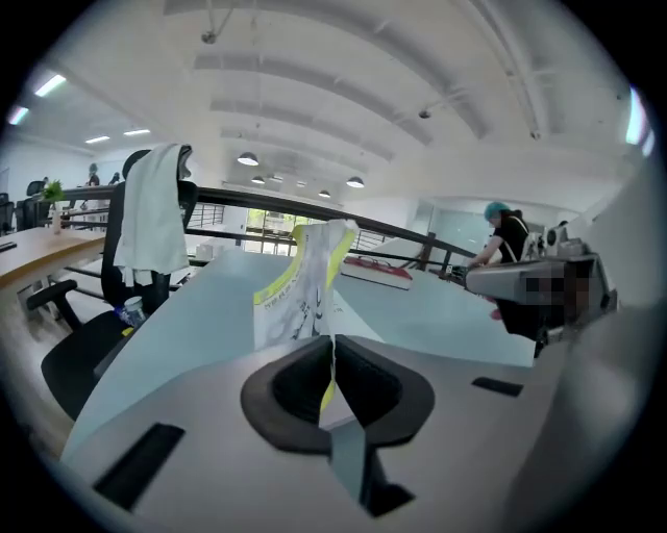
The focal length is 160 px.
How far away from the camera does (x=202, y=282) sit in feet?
0.982

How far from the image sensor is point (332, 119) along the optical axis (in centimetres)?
328.8

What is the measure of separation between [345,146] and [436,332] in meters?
5.603

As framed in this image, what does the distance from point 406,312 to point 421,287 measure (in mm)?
311

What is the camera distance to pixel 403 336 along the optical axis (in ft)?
0.920

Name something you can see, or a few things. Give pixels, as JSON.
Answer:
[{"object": "cover", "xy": [305, 289]}]

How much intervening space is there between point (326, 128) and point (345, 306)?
510.1 cm

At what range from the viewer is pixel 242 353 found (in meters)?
0.167

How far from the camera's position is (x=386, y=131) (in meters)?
3.431

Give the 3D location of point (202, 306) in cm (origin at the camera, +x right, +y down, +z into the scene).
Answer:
(-23.0, 7.8, 22.5)

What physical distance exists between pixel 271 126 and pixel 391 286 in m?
5.310

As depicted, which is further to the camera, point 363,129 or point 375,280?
point 363,129

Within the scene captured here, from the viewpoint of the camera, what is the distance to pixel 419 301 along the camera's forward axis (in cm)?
48.3

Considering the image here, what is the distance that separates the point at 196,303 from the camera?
0.227 meters

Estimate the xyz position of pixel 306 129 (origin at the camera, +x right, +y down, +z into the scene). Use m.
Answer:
(-0.742, -3.819, 3.665)

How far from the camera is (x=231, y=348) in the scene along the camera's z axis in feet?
0.558

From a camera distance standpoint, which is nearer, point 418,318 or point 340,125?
point 418,318

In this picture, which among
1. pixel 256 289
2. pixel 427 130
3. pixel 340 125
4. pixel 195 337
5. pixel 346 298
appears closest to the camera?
pixel 195 337
